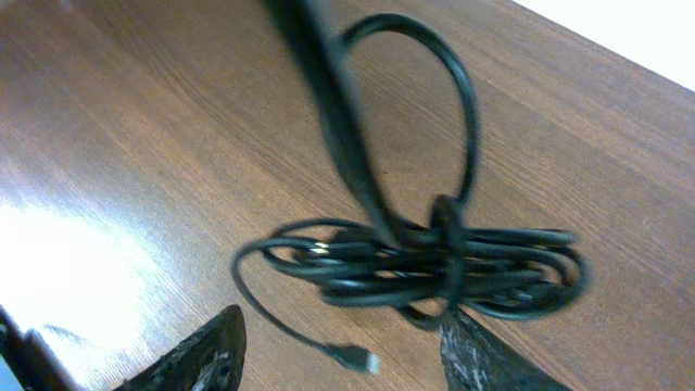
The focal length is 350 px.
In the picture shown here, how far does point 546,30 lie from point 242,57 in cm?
43.0

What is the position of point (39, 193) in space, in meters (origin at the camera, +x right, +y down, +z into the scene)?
(-0.383, -0.001, 0.438)

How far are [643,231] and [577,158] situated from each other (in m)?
0.10

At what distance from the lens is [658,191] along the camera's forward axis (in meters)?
0.40

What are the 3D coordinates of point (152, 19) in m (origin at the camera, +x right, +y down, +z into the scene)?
(-0.297, -0.272, 0.541)

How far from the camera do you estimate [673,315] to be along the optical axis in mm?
347

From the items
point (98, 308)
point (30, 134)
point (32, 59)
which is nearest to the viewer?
point (98, 308)

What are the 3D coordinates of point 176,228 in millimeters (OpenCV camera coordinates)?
(-196, 40, 410)

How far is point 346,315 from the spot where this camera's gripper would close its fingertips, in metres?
0.28

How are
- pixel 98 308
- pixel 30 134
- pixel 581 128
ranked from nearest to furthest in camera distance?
1. pixel 98 308
2. pixel 581 128
3. pixel 30 134

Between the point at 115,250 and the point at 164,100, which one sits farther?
the point at 164,100

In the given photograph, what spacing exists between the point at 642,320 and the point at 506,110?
0.27 m

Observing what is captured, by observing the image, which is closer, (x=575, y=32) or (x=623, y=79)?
(x=623, y=79)

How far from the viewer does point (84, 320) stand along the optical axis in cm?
37.7

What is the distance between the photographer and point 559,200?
39.7cm

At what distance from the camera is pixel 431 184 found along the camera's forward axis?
0.41m

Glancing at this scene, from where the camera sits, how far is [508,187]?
1.332 ft

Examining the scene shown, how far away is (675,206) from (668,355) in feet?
0.53

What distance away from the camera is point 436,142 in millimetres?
433

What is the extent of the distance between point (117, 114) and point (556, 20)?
2.042ft

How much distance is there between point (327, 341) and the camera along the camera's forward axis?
1.168 feet

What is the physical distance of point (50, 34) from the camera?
21.28 inches

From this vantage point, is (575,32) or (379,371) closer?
(379,371)

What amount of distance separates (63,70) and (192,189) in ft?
0.98

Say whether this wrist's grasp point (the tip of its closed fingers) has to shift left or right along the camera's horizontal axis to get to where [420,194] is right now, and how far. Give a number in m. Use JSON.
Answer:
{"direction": "right", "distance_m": 0.089}

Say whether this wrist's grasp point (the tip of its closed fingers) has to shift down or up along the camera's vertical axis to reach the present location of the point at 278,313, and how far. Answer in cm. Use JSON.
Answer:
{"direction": "down", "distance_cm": 9.0}

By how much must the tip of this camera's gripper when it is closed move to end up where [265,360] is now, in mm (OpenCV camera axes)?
(-79, 132, 258)
